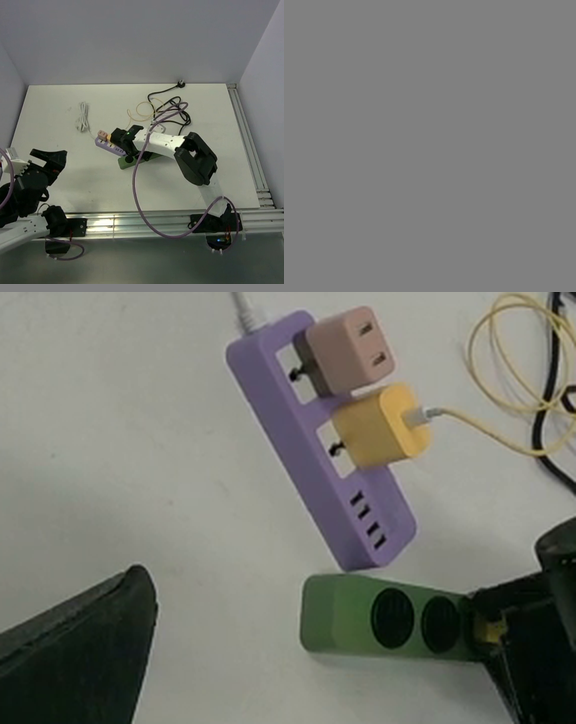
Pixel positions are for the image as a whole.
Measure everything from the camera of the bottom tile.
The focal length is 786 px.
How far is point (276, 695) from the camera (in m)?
0.45
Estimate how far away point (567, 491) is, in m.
0.71
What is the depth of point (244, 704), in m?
0.43
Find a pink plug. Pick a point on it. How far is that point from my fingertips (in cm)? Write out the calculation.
Where the fingertips would meet: pixel (367, 596), depth ~ 14.9 cm
Pink plug: pixel (352, 348), depth ~ 42.3 cm
Forward = object depth - fingertip depth = 42.3 - 14.9 = 27.4 cm
Right of the fingertips ~ -1.9 cm
Down from the fingertips ~ -10.1 cm
Distance = sqrt(forward**2 + right**2 + down**2) = sqrt(27.4**2 + (-1.9)**2 + (-10.1)**2) = 29.3 cm
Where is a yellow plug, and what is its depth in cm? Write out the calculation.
Position in the image: (379, 428)
Edges: (367, 395), (394, 460)
Size in pixels = sqrt((394 - 367)**2 + (460 - 395)**2) = 70 px
Actual size ~ 4.0 cm
Depth = focal length * actual size / size in pixels = 786 * 4.0 / 70 = 44.9 cm
